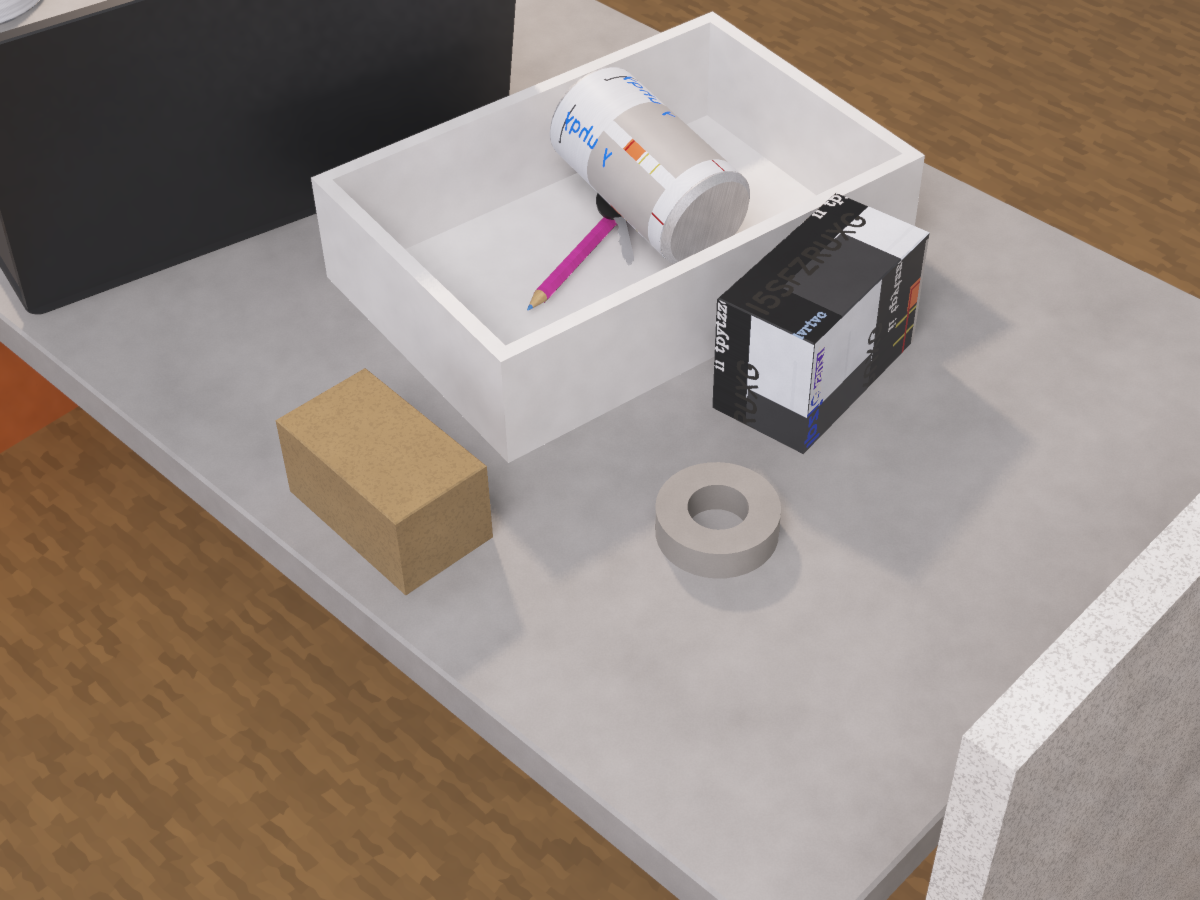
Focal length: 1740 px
(1) How far into the scene is the laptop at (212, 121), counting from the camera?
Solution: 100.6 centimetres
(2) Depth to the box at (386, 479), please.
Solution: 87.4 centimetres
(3) Please report the distance between the lens and the pencil at (571, 262).
Solution: 106.1 centimetres
(4) Camera-to-point at (466, 98) range?
Solution: 111.1 centimetres
(5) distance from the pencil at (571, 262) to the laptop at (212, 121)?
Solution: 22.6 centimetres
